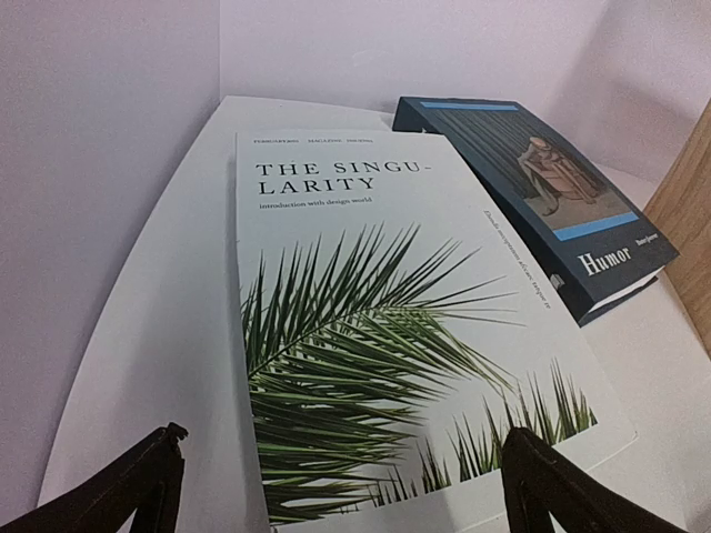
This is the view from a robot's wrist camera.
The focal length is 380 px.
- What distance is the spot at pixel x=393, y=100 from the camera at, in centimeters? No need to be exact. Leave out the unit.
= 43
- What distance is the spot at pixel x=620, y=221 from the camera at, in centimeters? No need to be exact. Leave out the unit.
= 27
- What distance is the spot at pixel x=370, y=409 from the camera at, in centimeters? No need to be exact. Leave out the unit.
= 14
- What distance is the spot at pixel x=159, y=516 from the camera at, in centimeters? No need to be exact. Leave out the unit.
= 8
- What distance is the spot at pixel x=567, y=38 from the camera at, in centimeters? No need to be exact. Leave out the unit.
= 35
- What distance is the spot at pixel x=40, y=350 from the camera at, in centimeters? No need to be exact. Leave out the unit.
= 14
